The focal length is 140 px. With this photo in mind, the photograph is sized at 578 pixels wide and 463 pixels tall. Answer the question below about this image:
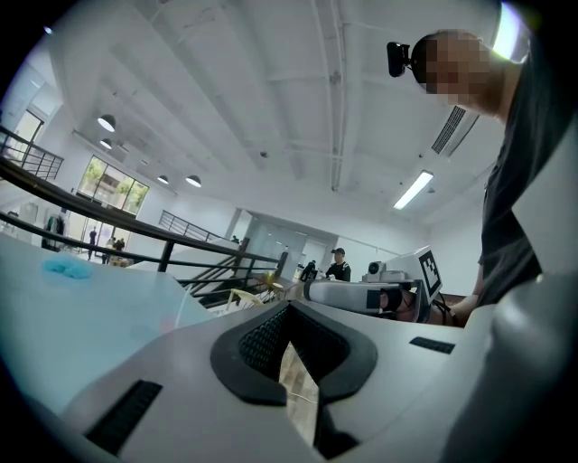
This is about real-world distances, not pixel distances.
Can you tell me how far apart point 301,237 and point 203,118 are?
4942 millimetres

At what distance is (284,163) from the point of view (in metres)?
3.89

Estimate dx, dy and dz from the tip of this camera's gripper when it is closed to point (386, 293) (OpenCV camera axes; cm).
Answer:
(10.6, 1.9, 2.4)

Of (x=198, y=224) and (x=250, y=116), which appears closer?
(x=250, y=116)

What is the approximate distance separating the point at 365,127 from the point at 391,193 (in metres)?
1.90

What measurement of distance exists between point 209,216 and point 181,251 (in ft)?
9.87

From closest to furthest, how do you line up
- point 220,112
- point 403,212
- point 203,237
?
point 220,112, point 403,212, point 203,237

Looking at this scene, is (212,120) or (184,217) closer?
(212,120)

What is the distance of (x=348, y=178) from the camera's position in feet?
10.26

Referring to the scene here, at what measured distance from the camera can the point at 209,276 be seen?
313.2 centimetres

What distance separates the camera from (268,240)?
5.51 metres

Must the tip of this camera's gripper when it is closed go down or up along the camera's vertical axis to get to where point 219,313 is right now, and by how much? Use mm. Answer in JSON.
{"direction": "down", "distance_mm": 734}

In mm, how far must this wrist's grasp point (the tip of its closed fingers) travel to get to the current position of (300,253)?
5072

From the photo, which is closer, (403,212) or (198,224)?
(403,212)

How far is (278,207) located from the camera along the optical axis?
4158 mm

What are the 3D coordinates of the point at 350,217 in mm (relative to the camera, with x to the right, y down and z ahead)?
(1682, -403, 3518)

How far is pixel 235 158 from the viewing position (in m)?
4.23

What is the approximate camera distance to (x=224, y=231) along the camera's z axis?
4610 mm

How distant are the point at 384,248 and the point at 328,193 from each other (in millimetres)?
2146

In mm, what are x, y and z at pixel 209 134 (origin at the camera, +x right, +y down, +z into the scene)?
(-2363, -2942, 3253)

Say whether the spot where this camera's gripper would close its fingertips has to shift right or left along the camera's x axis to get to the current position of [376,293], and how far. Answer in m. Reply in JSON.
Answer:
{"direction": "right", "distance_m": 0.088}

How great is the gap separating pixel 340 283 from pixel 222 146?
16.639 ft

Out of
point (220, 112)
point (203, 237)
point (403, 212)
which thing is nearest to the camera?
point (220, 112)

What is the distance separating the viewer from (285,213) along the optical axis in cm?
404.8

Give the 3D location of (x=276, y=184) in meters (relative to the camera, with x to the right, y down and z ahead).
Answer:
(-0.396, -1.589, 4.347)

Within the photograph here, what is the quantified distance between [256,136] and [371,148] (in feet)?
9.12

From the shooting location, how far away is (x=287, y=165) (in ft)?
12.92
